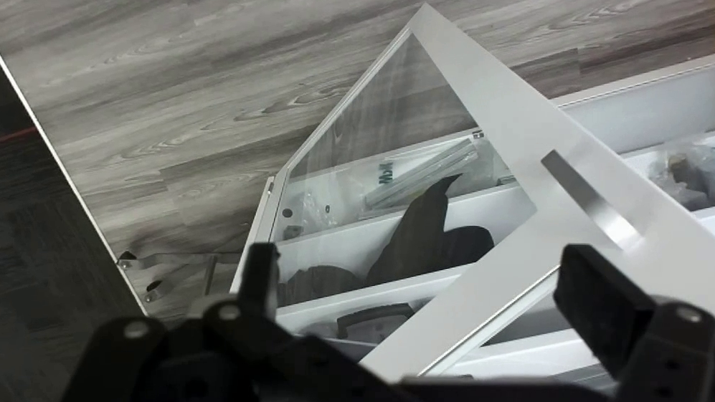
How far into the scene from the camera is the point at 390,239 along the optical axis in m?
1.144

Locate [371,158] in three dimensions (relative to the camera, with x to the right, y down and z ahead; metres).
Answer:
(0.037, -0.117, 1.436)

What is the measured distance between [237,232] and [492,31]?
96.0cm

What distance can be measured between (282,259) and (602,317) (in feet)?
3.570

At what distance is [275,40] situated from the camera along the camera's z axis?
1424 mm

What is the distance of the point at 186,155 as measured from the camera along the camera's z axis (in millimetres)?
1561

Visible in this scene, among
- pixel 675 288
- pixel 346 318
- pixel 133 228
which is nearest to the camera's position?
pixel 675 288

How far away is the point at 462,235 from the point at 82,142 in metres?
1.149

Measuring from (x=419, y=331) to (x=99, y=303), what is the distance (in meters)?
1.693

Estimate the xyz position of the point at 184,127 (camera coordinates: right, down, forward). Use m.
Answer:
(-0.510, -0.218, 1.523)

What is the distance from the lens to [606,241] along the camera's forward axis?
0.326 meters

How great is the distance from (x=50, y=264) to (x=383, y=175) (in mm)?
1181

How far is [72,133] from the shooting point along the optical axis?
152.4 centimetres

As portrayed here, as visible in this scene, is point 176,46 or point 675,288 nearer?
point 675,288

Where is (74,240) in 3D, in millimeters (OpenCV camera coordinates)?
(-935, 131, 1678)

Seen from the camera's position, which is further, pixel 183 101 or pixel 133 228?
pixel 133 228

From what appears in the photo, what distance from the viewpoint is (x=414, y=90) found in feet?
4.881

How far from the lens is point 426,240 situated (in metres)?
1.113

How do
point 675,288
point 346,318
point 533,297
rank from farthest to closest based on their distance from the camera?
point 346,318, point 533,297, point 675,288

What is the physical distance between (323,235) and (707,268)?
0.948m

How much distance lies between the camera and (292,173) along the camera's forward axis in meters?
1.474

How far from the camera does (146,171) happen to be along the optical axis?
62.25 inches

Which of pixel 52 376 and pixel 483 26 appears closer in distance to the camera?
pixel 483 26
